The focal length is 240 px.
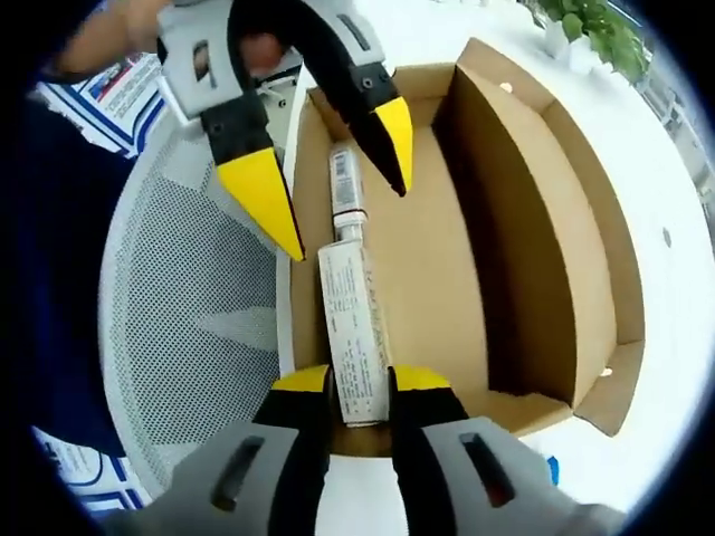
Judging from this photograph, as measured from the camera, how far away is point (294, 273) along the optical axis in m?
0.133

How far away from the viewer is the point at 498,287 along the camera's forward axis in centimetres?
17.0

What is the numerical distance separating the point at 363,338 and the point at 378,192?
15.3 centimetres

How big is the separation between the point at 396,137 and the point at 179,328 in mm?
231

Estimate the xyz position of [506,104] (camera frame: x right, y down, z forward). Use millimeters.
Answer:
(137, -147, 147)

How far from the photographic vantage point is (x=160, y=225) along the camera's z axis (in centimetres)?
16.9

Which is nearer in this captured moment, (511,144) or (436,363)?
(511,144)

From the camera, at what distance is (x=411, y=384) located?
0.085 meters

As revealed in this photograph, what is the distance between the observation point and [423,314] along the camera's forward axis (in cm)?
18.9

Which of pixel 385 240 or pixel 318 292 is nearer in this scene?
pixel 318 292

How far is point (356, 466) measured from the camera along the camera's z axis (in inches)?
6.34

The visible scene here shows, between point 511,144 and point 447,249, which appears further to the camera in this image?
point 447,249

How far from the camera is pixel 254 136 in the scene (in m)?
0.065

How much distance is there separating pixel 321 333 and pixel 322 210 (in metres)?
0.097

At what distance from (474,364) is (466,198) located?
0.154 meters

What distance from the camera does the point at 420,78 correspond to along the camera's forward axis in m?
0.172

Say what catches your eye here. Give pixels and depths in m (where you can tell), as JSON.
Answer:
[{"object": "white mesh chair", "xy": [191, 302]}, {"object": "brown cardboard shoe box", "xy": [536, 236], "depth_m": 0.117}, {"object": "plant", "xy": [581, 22]}, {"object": "printed label", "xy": [356, 325], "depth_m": 0.136}]

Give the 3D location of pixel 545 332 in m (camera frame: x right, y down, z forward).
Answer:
(0.118, 0.043, 0.108)
